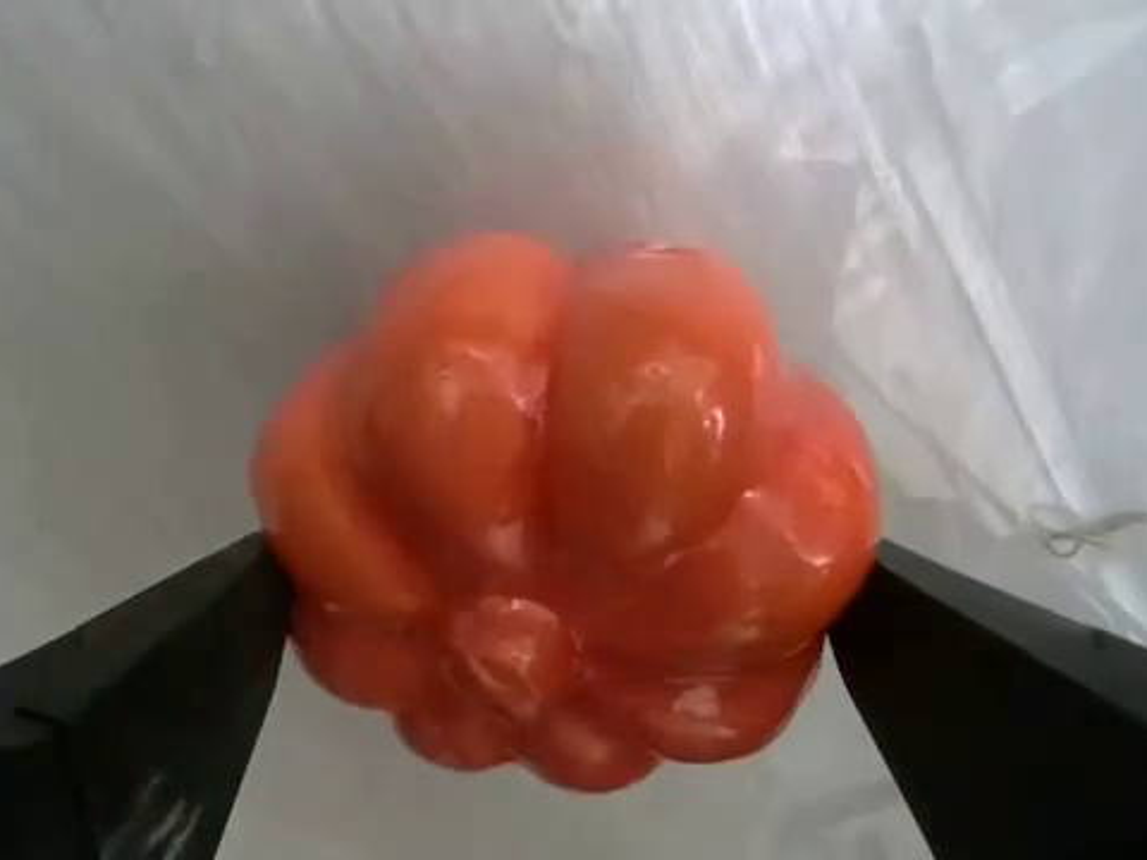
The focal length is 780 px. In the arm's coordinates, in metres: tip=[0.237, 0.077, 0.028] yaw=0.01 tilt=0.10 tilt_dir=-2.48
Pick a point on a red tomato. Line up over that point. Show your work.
Red tomato: at (565, 488)
Where the gripper would land: (553, 567)
Error right in the picture ~ -0.001 m
Error up in the picture ~ 0.023 m
Picture right, in the arm's axes = (cos(yaw), sin(yaw)) = (cos(0.01), sin(0.01)) = (1.000, 0.010)
Picture up, in the arm's axes = (-sin(yaw), cos(yaw)) = (-0.010, 1.000)
Move = error right * picture right + error up * picture up = -0.001 * (1.000, 0.010) + 0.023 * (-0.010, 1.000) = (-0.001, 0.023) m
New position = tip + move = (0.237, 0.077) + (-0.001, 0.023) = (0.236, 0.100) m
Distance to move = sqrt((-0.001)**2 + 0.023**2) = 0.023 m
Lined up before the move (within 0.02 m)? 0.023 >= 0.02, so no
